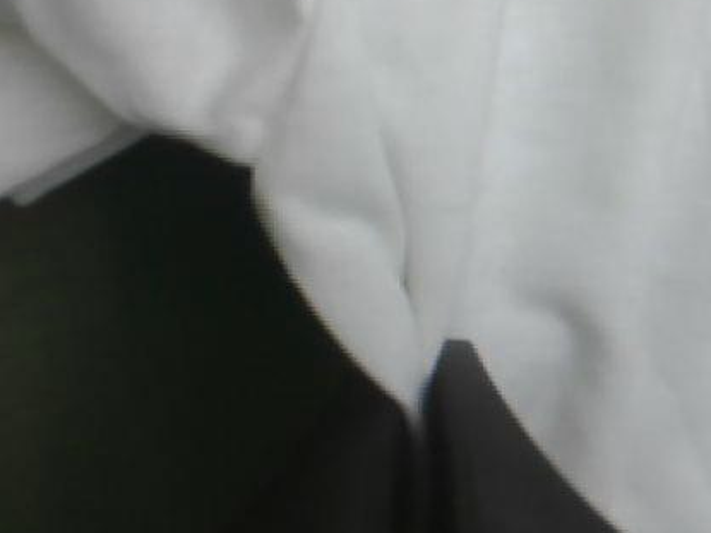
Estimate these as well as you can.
I want to know how far pixel 684,388 is from the camera. Give it in cm.
Answer: That's 15 centimeters.
I want to know how far pixel 576,391 is from the camera. Give it in cm.
Answer: That's 15 centimeters.
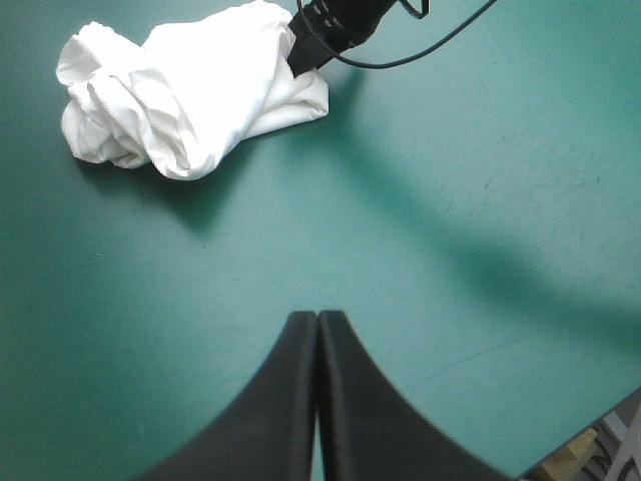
I want to know how far pixel 499,53 is from the camera. Give it in cm.
Answer: That's 60 centimeters.
I want to know how far pixel 480,68 is from the camera. Give it in cm.
Answer: That's 58 centimeters.
